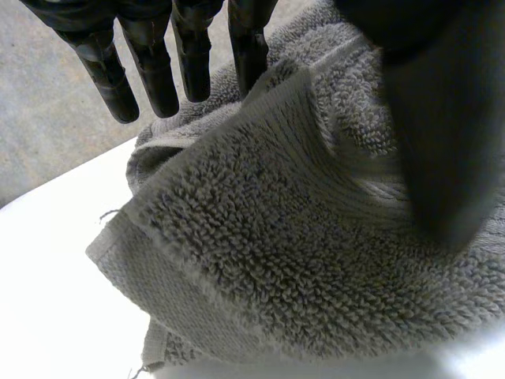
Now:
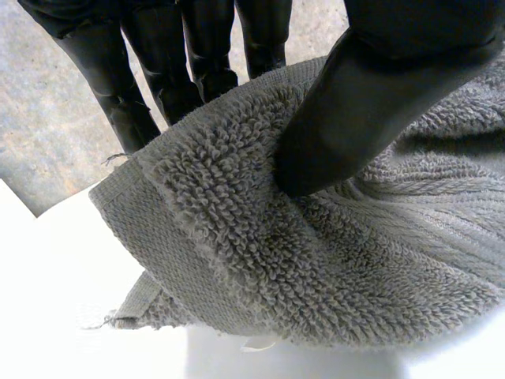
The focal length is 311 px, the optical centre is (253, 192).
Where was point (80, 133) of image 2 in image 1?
[44, 119]
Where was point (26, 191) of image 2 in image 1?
out of view
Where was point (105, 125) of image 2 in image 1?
[71, 111]
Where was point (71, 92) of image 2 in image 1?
[31, 74]
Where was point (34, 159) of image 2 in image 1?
out of view
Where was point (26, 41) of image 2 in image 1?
out of view
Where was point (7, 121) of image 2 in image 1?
out of view
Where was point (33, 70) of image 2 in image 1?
out of view
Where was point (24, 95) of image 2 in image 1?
out of view
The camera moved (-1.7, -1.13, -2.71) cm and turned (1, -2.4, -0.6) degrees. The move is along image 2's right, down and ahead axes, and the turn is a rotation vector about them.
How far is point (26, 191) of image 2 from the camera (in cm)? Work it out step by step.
Match in image 1: out of view, so can't triangulate
Estimated depth ≈ 61.0 cm
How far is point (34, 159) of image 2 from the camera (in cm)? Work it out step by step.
Match in image 1: out of view, so can't triangulate
Estimated depth ≈ 59.5 cm
